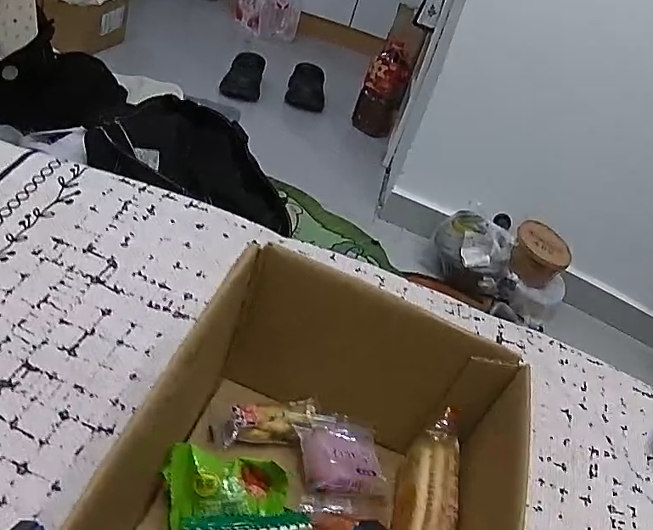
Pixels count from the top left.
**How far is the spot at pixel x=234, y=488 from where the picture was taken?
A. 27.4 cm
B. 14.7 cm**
A.

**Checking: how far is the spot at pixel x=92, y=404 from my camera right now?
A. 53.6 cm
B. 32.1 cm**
B.

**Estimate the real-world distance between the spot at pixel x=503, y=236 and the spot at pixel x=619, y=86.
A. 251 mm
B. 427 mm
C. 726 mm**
B.

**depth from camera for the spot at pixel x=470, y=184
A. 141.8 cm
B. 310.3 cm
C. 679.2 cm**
A.

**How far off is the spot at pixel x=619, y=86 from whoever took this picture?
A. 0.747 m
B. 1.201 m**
B.

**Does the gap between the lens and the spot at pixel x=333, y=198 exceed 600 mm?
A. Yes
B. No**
A.

